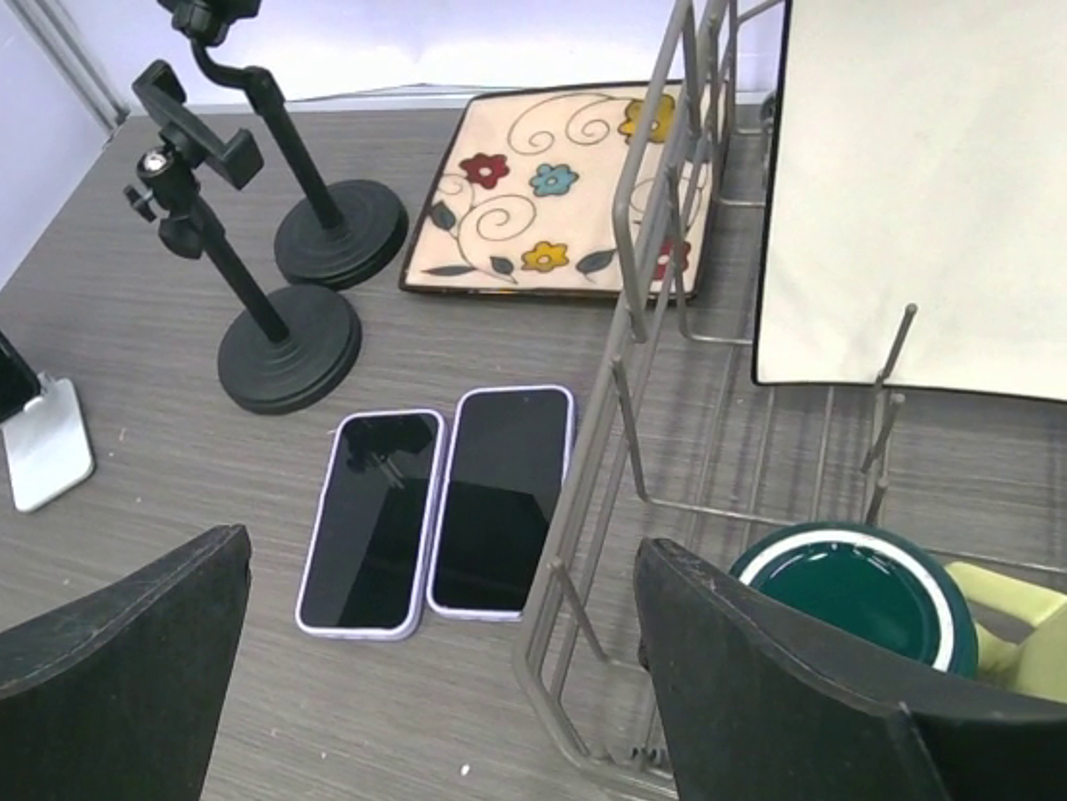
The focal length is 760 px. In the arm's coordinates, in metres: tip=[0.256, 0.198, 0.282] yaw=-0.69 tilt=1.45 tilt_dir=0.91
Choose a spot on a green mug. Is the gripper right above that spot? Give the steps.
Green mug: at (855, 578)
Spot straight below the gripper: (546, 701)
Gap right in the picture ≈ 0.105 m
Gap up in the picture ≈ 0.041 m
Picture right, in the arm's axes = (cos(yaw), sin(yaw)) = (cos(-0.69), sin(-0.69)) = (0.771, -0.637)
Picture up, in the arm's axes = (-sin(yaw), cos(yaw)) = (0.637, 0.771)
Move = gap right · picture right + gap up · picture up = 0.105 · (0.771, -0.637) + 0.041 · (0.637, 0.771) = (0.107, -0.035) m
New position = tip + move = (0.256, 0.198) + (0.107, -0.035) = (0.363, 0.163) m
Length of the move = √(0.107² + (-0.035)²) = 0.113 m
Lined up (within 0.02 m)? 0.113 ≥ 0.02, so no
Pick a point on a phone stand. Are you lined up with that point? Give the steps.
Phone stand: at (284, 356)
Spot straight below the gripper: (546, 701)
Gap right in the picture ≈ -0.195 m
Gap up in the picture ≈ 0.291 m
Picture right, in the arm's axes = (cos(yaw), sin(yaw)) = (cos(-0.69), sin(-0.69)) = (0.771, -0.637)
Picture up, in the arm's axes = (-sin(yaw), cos(yaw)) = (0.637, 0.771)
Move = gap right · picture right + gap up · picture up = -0.195 · (0.771, -0.637) + 0.291 · (0.637, 0.771) = (0.035, 0.349) m
New position = tip + move = (0.256, 0.198) + (0.035, 0.349) = (0.291, 0.547) m
Length of the move = √(0.035² + 0.349²) = 0.351 m
Lined up (within 0.02 m)? 0.351 ≥ 0.02, so no
